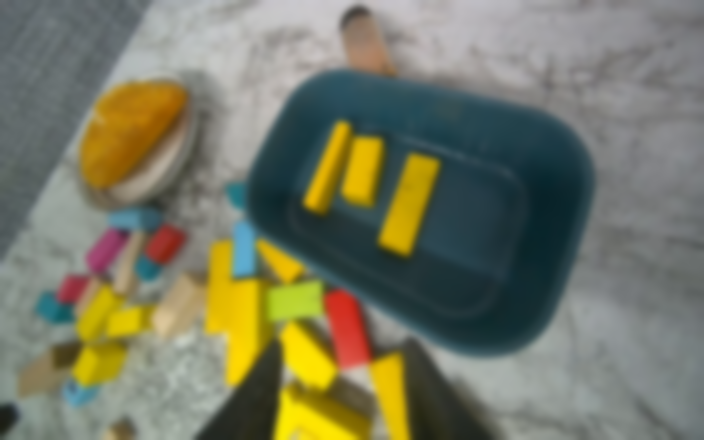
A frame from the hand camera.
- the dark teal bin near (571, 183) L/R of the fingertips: right
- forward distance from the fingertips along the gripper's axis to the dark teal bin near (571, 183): 9.1 cm
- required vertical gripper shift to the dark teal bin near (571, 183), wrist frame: up: 3.3 cm
